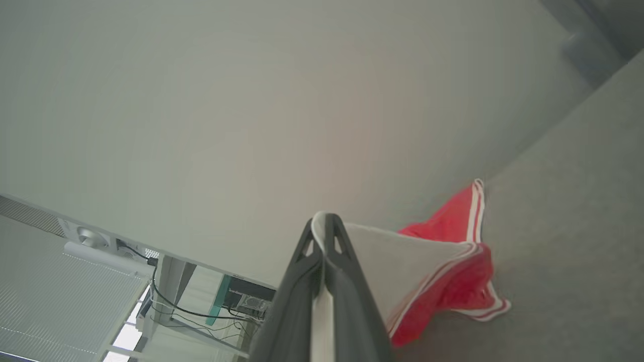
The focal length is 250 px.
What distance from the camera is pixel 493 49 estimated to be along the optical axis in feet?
1.11

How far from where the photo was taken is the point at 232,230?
62.4 centimetres

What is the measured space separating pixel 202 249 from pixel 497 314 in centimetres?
67.8

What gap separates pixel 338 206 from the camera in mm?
539

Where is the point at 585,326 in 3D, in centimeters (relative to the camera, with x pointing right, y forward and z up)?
(16.7, 14.5, -9.2)

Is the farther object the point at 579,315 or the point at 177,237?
the point at 177,237

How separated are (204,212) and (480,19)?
64.2 cm

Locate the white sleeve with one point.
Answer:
(403,261)

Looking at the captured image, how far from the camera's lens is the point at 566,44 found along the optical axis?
322 mm

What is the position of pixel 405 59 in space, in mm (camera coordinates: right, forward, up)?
(126, 364, 179)

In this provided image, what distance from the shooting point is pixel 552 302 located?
0.555 ft

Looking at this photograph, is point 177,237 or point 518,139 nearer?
point 518,139

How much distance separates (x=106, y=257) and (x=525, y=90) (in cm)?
146.3

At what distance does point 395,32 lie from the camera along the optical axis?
348mm

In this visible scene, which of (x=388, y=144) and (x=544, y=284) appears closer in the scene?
(x=544, y=284)

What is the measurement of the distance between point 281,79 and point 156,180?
0.38m

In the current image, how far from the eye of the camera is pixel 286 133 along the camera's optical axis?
0.46 meters

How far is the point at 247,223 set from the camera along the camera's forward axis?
60.5 centimetres
